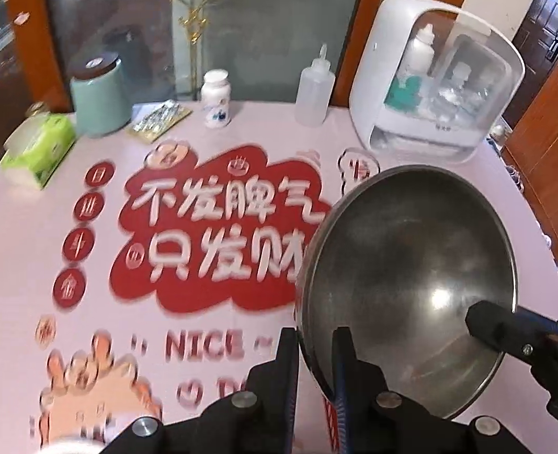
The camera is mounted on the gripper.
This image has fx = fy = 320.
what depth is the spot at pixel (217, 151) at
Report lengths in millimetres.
526 mm
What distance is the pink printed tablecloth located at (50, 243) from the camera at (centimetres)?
39.4 cm
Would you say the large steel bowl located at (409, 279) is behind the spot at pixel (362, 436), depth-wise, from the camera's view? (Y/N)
Y
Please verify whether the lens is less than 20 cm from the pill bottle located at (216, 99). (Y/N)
N
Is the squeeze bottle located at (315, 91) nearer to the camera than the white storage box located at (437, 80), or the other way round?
the white storage box
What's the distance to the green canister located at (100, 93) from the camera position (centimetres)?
46.4 cm
